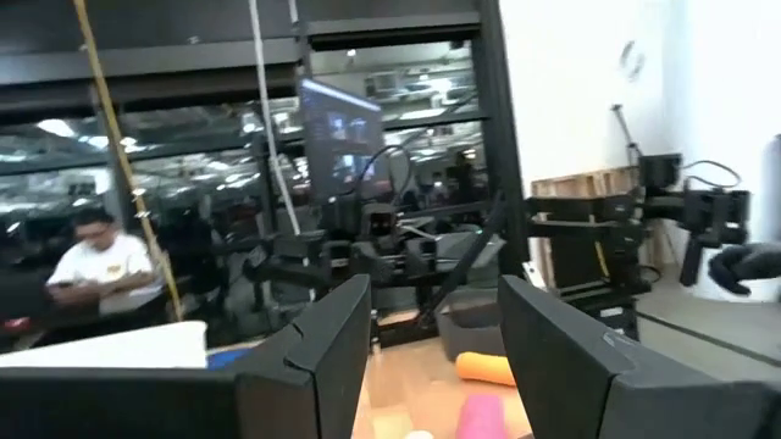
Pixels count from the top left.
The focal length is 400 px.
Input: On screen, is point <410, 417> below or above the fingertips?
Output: In the photo, point <410, 417> is below the fingertips.
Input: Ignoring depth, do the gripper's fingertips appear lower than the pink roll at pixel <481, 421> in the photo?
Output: No.
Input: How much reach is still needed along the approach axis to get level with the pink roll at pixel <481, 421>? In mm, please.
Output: Still 222 mm.
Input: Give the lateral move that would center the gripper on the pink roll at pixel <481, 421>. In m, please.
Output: Looks like 0.081 m right.
